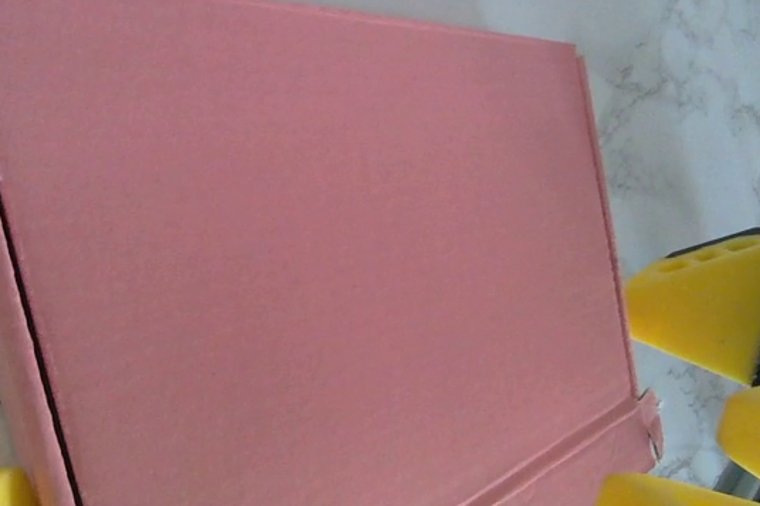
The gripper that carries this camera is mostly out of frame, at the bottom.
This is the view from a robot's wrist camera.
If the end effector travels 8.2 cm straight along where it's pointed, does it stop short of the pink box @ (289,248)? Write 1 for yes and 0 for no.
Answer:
0
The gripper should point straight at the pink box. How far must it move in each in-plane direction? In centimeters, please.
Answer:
left: 0.6 / up: 2.8
